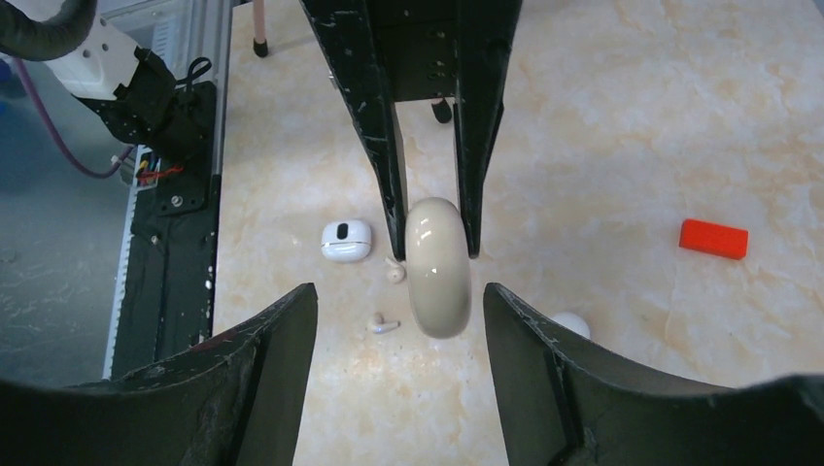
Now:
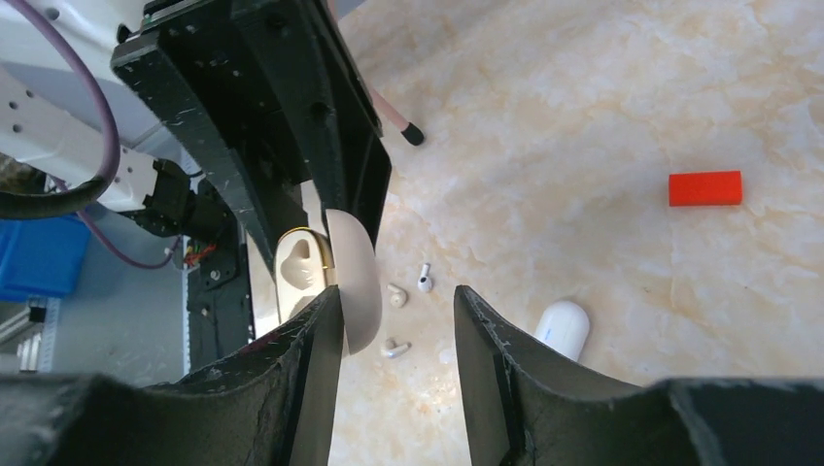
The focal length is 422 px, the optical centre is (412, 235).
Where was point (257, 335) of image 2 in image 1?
[218, 278]
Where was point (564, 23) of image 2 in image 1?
[612, 48]
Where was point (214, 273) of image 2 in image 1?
[176, 198]
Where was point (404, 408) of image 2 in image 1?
[382, 386]
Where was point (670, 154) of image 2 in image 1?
[688, 200]
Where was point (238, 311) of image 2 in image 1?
[198, 247]
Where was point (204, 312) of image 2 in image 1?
[154, 239]
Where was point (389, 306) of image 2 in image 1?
[383, 280]
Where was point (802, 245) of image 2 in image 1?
[782, 307]
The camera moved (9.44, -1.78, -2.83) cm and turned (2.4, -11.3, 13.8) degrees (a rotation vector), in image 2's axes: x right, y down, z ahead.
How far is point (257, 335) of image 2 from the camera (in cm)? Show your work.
Match in image 1: (218, 278)
Lens distortion: small
Corrected for the turn = (218, 278) rotated by (-2.4, 11.3, -13.8) degrees = (326, 325)
Shift in x = 326 - 257 = 69 px
Pixels from centre = 326 - 412 = -86 px
Depth = (focal length * move right - pixels from centre * move ahead) / shift = (422 * 9.44 - (-86) * (-2.83)) / 69 = (3983.68 - 243.38) / 69 = 3740.3 / 69 = 54.2 cm
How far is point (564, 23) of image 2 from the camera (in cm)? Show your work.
Match in image 1: (612, 48)
Lens distortion: small
Corrected for the turn = (612, 48) rotated by (-2.4, 11.3, -13.8) degrees = (663, -7)
Shift in x = 663 - 564 = 99 px
Pixels from centre = 663 - 412 = 251 px
Depth = (focal length * move right - pixels from centre * move ahead) / shift = (422 * 9.44 - 251 * (-2.83)) / 99 = (3983.68 - (-710.33)) / 99 = 4694.01 / 99 = 47.4 cm
